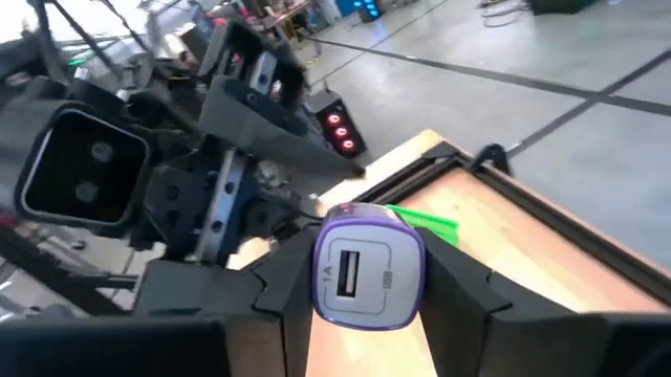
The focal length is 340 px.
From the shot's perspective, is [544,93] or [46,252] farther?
[544,93]

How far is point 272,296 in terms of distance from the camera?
0.064m

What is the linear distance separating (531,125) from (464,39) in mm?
1951

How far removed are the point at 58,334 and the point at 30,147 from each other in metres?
0.134

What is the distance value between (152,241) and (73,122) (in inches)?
2.50

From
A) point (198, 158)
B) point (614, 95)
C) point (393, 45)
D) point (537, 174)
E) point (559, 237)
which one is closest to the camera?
point (198, 158)

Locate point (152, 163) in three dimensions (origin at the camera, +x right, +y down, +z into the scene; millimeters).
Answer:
(-91, -12, 169)

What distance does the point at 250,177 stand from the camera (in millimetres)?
184

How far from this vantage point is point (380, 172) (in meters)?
0.799

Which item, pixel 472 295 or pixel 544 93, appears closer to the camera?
pixel 472 295

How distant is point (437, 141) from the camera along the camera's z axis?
0.768m

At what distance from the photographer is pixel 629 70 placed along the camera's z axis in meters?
1.929

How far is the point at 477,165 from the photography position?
0.617 metres

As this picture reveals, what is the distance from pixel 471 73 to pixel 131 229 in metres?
3.145

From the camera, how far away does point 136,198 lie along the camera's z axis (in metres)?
0.163

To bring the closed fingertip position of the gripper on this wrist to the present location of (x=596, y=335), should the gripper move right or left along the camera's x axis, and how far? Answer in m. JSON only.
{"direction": "right", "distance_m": 0.019}

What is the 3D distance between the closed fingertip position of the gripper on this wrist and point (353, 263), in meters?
0.021

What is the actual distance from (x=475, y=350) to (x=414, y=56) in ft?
13.810

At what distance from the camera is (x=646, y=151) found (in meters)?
1.478

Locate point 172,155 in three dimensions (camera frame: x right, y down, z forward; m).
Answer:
(-0.081, -0.016, 0.170)

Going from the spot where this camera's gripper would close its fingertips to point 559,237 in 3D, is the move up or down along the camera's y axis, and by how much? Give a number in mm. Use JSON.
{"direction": "down", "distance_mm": 49}

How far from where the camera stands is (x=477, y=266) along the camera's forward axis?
0.254 feet

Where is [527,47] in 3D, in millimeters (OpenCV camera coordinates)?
(1564, -1133, 2733)

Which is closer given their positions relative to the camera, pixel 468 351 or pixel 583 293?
pixel 468 351

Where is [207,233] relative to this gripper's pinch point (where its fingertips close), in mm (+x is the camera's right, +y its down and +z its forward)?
(-74, 4, 59)

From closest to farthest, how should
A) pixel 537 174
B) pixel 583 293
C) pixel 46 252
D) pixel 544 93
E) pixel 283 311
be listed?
pixel 283 311
pixel 583 293
pixel 46 252
pixel 537 174
pixel 544 93

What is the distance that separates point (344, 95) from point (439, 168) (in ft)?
11.791
